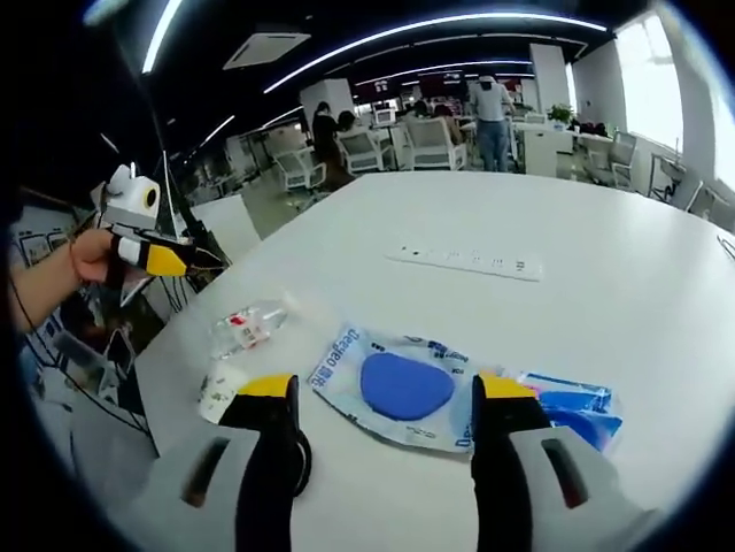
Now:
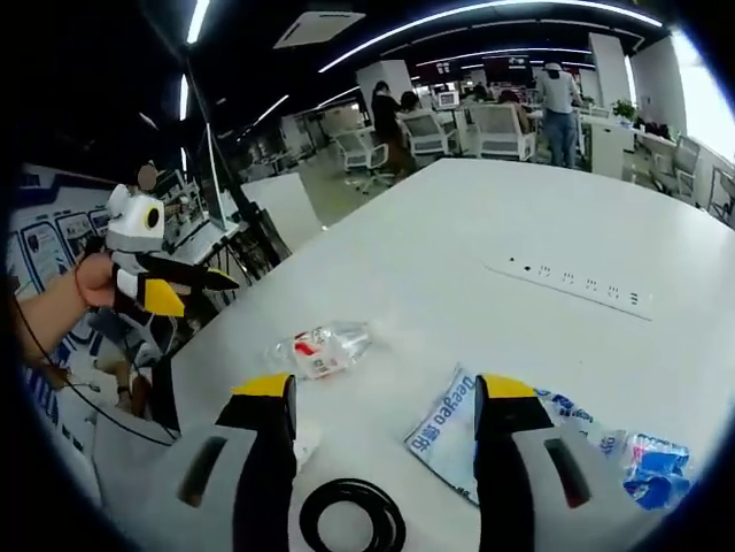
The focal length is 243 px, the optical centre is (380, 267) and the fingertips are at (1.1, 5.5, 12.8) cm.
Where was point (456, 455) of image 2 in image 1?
[347, 390]
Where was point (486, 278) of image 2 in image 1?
[382, 263]
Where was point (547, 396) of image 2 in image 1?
[420, 342]
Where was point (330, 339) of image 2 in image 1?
[255, 313]
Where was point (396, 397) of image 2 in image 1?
[304, 352]
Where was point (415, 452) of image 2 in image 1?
[315, 388]
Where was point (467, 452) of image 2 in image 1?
[355, 387]
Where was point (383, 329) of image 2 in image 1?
[298, 307]
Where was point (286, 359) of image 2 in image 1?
[224, 333]
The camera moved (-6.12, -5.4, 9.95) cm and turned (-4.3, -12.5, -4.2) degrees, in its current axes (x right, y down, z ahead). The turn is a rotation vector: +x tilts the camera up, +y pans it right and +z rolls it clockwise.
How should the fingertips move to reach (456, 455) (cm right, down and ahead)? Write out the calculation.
Match in image 1: (347, 390)
Lens distortion: too large to triangulate
Depth: about 16.6 cm
Right of the camera: about 7.0 cm
Down from the camera: about 17.4 cm
Offset = (right, down, depth) - fingertips = (7.0, 17.4, 16.6) - (1.1, 5.5, 12.8) = (5.9, 11.9, 3.8) cm
If I closed now, would that point be between the fingertips? no
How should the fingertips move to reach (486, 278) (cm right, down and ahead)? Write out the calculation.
Match in image 1: (382, 263)
Lens distortion: too large to triangulate
Depth: about 34.7 cm
Right of the camera: about 16.2 cm
Down from the camera: about 1.7 cm
Offset = (right, down, depth) - fingertips = (16.2, 1.7, 34.7) - (1.1, 5.5, 12.8) = (15.1, -3.8, 21.9) cm
If I closed now, would that point be between the fingertips? no
